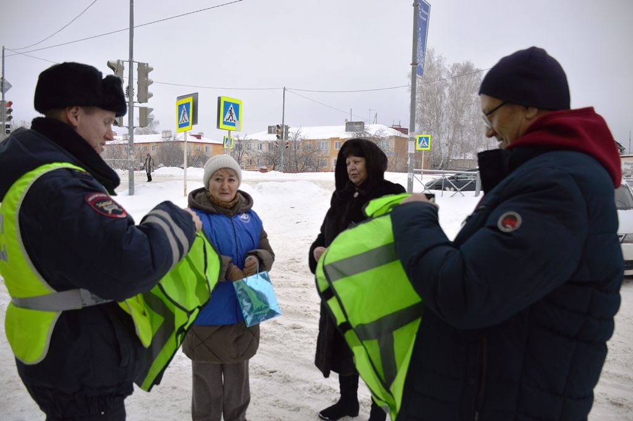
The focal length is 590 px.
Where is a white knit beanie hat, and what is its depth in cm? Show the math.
Pixel: (220, 164)
Edges: (204, 169), (238, 165)
Apparent size = sqrt((238 - 204)**2 + (169 - 165)**2) = 34 px
Physical size ~ 17.9 cm
Distance = focal length * physical size / apparent size = 590 * 17.9 / 34 = 310.6 cm
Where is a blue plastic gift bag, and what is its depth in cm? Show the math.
Pixel: (257, 298)
Edges: (251, 275), (263, 321)
Apparent size = sqrt((263 - 251)**2 + (321 - 275)**2) = 48 px
Physical size ~ 22.6 cm
Distance = focal length * physical size / apparent size = 590 * 22.6 / 48 = 277.8 cm
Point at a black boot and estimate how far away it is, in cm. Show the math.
Pixel: (344, 400)
Edges: (332, 420), (358, 374)
Apparent size = sqrt((358 - 332)**2 + (420 - 374)**2) = 53 px
Physical size ~ 27.7 cm
Distance = focal length * physical size / apparent size = 590 * 27.7 / 53 = 308.4 cm
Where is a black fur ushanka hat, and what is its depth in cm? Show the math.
Pixel: (78, 89)
Edges: (37, 85), (125, 96)
Apparent size = sqrt((125 - 37)**2 + (96 - 85)**2) = 89 px
Physical size ~ 29.7 cm
Distance = focal length * physical size / apparent size = 590 * 29.7 / 89 = 196.9 cm
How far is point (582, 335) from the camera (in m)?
1.662
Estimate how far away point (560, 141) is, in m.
1.667
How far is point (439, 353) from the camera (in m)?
1.785
